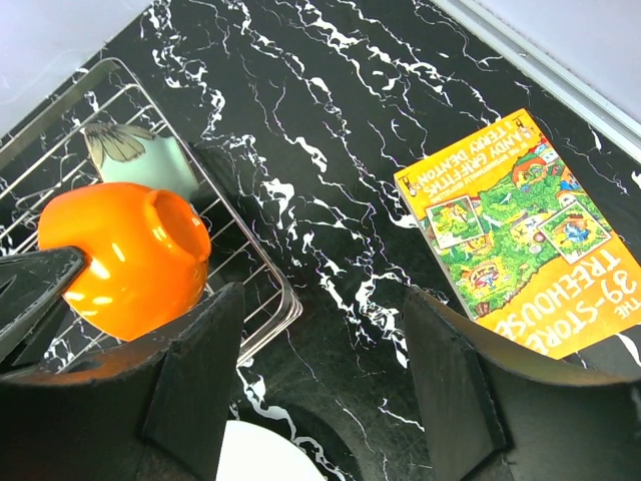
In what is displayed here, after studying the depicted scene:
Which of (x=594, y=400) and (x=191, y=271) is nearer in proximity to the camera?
(x=594, y=400)

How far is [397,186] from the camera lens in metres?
0.39

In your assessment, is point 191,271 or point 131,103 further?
point 131,103

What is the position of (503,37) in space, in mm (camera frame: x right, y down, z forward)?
(184, -213, 399)

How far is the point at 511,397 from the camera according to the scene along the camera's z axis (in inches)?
2.42

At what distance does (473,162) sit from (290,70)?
0.24 meters

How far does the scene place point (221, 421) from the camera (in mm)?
118

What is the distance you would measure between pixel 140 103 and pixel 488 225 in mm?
440

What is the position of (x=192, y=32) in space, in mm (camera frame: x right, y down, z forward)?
(-170, -274, 502)

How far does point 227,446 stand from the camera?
0.33m

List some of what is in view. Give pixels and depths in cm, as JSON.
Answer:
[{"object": "mint-green bowl", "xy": [135, 160], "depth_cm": 30.6}, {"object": "orange book", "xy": [522, 230], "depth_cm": 32.5}]

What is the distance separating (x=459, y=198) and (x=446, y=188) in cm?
1.5

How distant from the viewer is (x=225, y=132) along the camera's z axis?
1.483 feet

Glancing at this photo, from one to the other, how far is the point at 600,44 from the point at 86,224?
17.56 inches

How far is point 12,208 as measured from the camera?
1.677 ft

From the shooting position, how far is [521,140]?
342mm

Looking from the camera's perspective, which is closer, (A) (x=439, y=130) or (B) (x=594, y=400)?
(B) (x=594, y=400)

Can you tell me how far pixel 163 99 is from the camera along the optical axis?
0.49m
